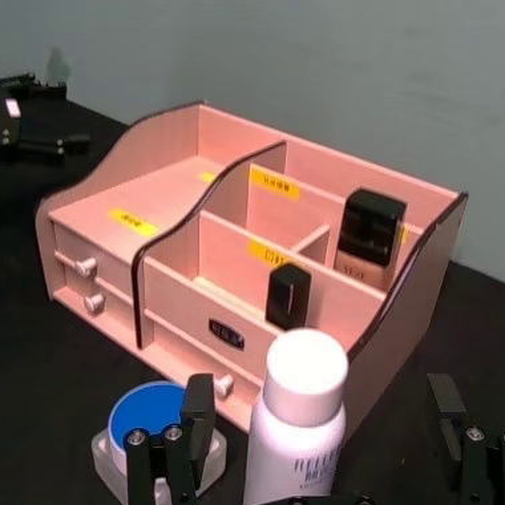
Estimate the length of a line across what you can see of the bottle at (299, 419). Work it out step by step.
Actual span: about 4.0 cm
Opposite edges: (253, 416), (344, 423)
Span in the image = sqrt((344 - 253)^2 + (423 - 416)^2) = 91 px
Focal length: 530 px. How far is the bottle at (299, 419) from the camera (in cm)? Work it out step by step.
Depth = focal length * actual span / span in the image = 530 * 4.0 / 91 = 23.3 cm
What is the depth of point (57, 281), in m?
0.446
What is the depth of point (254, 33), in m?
0.626
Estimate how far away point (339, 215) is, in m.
0.398
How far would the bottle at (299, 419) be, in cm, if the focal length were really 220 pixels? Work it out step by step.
Depth = focal length * actual span / span in the image = 220 * 4.0 / 91 = 9.7 cm
